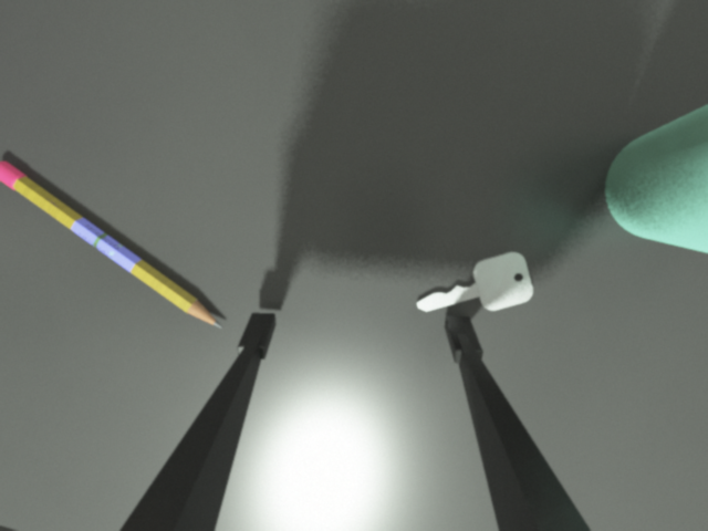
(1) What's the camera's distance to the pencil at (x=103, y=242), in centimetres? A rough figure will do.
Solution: 20cm.
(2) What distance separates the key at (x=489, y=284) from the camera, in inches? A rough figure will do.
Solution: 7in.
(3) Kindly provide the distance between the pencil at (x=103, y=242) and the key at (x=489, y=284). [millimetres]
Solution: 178mm.
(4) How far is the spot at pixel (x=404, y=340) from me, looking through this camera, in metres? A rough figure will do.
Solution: 0.20m.
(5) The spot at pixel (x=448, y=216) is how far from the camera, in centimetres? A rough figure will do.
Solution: 19cm.
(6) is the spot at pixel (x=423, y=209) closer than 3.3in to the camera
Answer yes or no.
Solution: No.
